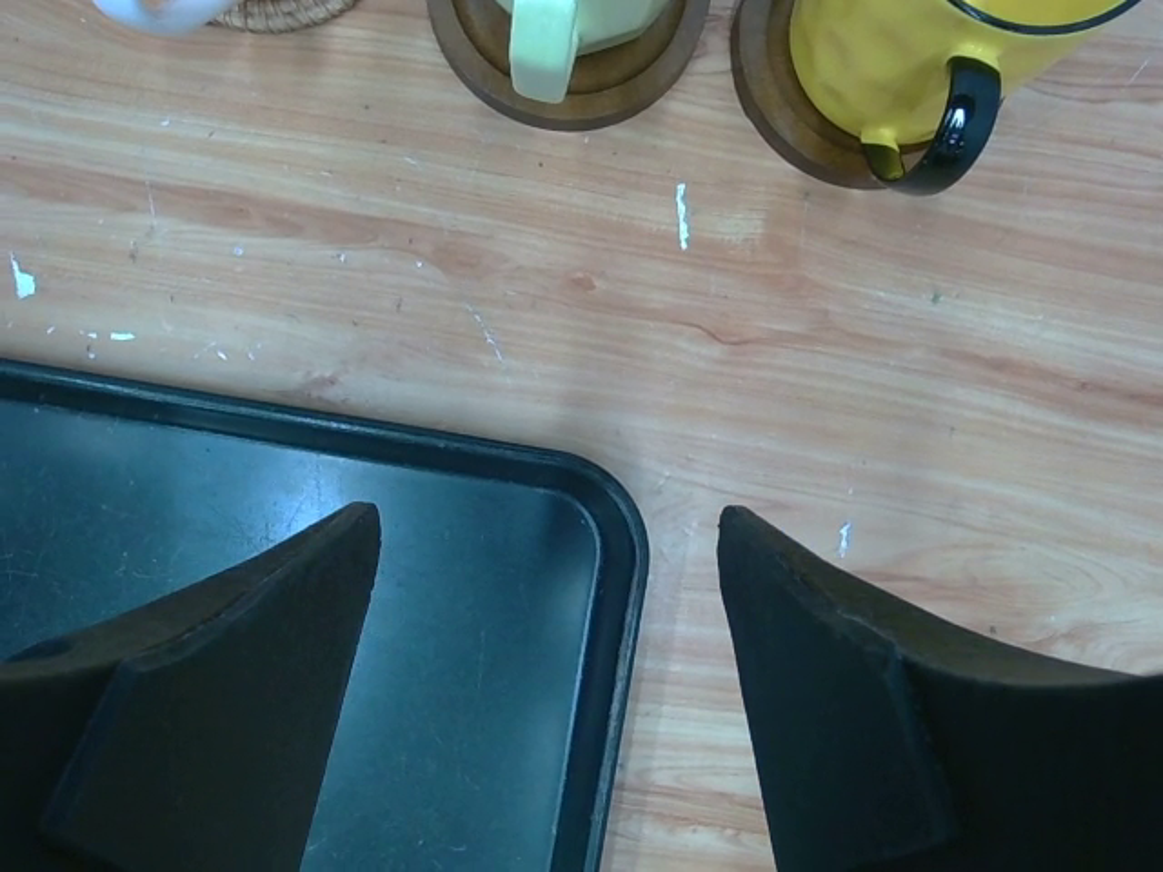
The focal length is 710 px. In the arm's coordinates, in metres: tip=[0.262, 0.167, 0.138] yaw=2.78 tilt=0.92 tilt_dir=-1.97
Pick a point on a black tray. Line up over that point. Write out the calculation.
Black tray: at (475, 754)
Spot straight below the gripper: (542, 498)
Error right in the picture ≈ -0.024 m
Error up in the picture ≈ -0.098 m
Picture right, in the arm's axes = (cos(yaw), sin(yaw)) = (cos(2.78), sin(2.78)) = (-0.935, 0.354)
Picture up, in the arm's axes = (-sin(yaw), cos(yaw)) = (-0.354, -0.935)
Move = error right × picture right + error up × picture up = -0.024 × (-0.935, 0.354) + (-0.098) × (-0.354, -0.935) = (0.057, 0.083) m
Goal = tip + move = (0.262, 0.167) + (0.057, 0.083) = (0.319, 0.250) m
Distance to move = √(0.057² + 0.083²) = 0.101 m
Lined up to begin with (within 0.02 m)? 0.101 ≥ 0.02, so no
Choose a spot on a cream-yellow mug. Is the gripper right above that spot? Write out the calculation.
Cream-yellow mug: at (905, 73)
Spot straight below the gripper: (542, 498)
Error right in the picture ≈ 0.112 m
Error up in the picture ≈ 0.136 m
Picture right, in the arm's axes = (cos(yaw), sin(yaw)) = (cos(2.78), sin(2.78)) = (-0.935, 0.354)
Picture up, in the arm's axes = (-sin(yaw), cos(yaw)) = (-0.354, -0.935)
Move = error right × picture right + error up × picture up = 0.112 × (-0.935, 0.354) + 0.136 × (-0.354, -0.935) = (-0.153, -0.088) m
Goal = tip + move = (0.262, 0.167) + (-0.153, -0.088) = (0.109, 0.079) m
Distance to move = √((-0.153)² + (-0.088)²) = 0.177 m
Lined up (within 0.02 m)? 0.177 ≥ 0.02, so no
